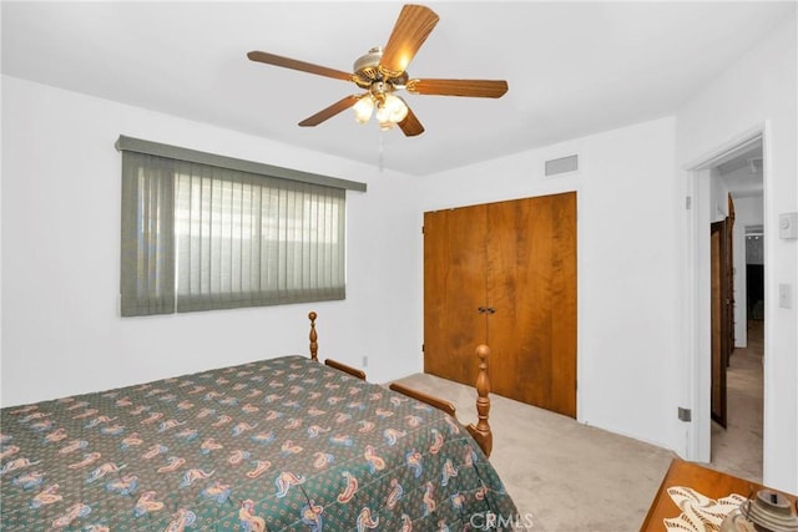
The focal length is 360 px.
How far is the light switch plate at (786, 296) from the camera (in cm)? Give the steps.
Edges: (785, 283), (785, 309)
Physical size ≈ 11.2 cm
Apparent size = 309 - 283 = 26 px
Depth = focal length × physical size / apparent size = 360 × 11.2 / 26 = 155.1 cm
